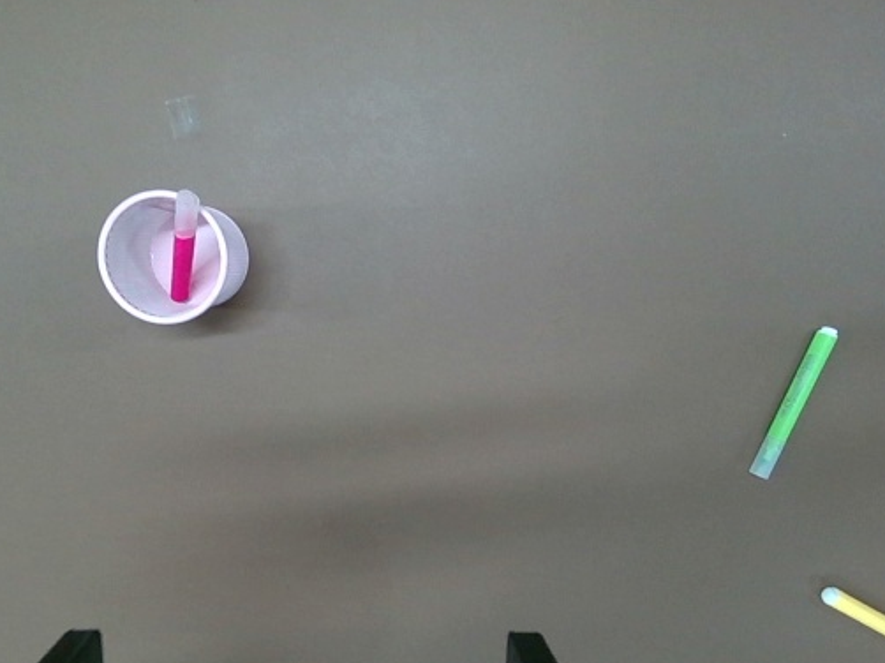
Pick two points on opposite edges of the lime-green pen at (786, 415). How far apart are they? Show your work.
Real size ~ 12.8 cm
Edges: (758, 474), (829, 329)
Size in the image = sqrt((829 - 758)**2 + (474 - 329)**2) = 161 px
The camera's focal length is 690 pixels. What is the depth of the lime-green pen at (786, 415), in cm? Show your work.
Depth = focal length * real size / size in the image = 690 * 12.8 / 161 = 54.9 cm
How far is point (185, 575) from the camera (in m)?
0.61
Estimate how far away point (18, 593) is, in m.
0.62
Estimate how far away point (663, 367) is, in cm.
55.5
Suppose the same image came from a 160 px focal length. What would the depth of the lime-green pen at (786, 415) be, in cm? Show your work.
Depth = focal length * real size / size in the image = 160 * 12.8 / 161 = 12.7 cm
